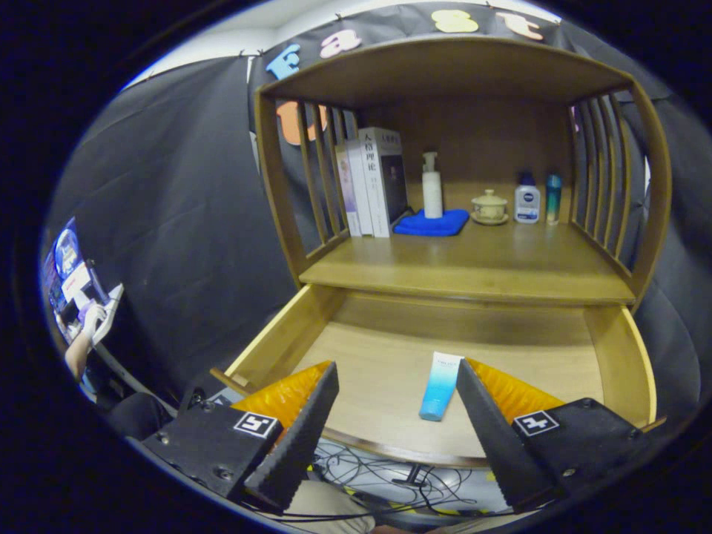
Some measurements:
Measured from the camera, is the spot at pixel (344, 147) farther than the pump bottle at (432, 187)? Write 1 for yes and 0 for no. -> 0
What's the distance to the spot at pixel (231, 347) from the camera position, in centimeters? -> 119.1 cm
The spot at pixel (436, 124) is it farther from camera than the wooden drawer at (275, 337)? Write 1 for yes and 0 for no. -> 1
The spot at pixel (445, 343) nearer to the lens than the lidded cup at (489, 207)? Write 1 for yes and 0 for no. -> 1
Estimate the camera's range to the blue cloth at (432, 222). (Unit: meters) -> 0.490 m
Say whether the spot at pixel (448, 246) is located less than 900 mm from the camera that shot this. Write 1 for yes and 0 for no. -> 1
